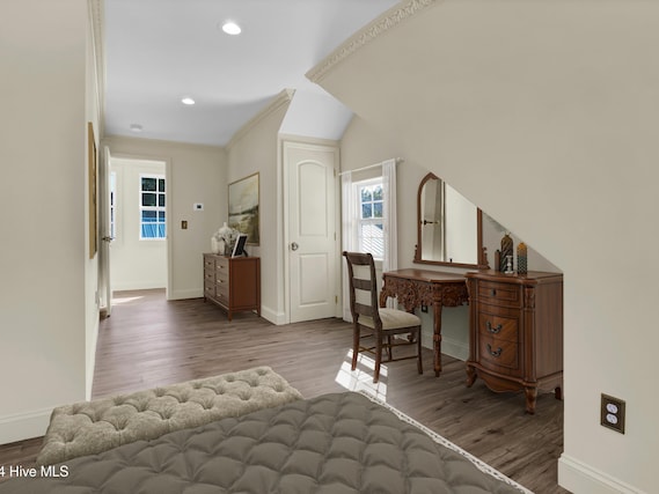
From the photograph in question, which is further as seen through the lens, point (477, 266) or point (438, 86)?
point (477, 266)

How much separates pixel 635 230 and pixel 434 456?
1115 millimetres

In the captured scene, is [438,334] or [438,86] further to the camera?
[438,334]

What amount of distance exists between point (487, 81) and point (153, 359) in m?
3.45

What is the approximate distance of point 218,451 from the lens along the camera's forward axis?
1086mm

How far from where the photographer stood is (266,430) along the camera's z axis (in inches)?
47.3

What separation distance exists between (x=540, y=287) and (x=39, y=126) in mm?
3086

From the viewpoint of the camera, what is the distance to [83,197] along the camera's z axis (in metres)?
2.37

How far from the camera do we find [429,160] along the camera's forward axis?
2.02 m

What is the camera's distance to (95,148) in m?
3.67

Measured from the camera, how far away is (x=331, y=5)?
2762mm

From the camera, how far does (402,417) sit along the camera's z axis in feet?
7.85

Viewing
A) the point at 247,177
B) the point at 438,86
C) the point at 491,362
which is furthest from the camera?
the point at 247,177

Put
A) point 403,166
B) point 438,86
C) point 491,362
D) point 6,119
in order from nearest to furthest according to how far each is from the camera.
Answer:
point 438,86
point 6,119
point 491,362
point 403,166

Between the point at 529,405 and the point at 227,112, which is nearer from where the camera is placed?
the point at 529,405

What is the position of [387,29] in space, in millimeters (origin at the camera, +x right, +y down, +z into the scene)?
(265, -992, 1797)

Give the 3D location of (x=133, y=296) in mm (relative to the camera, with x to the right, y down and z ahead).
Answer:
(-3557, 906, 7226)

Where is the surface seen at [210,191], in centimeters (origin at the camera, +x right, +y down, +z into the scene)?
(-209, -98, 696)

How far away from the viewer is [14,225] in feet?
7.12

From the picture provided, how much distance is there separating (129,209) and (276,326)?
499 cm

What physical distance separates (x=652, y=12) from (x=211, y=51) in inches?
128

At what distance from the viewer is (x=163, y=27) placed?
310cm

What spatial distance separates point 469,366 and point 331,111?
3.29 meters
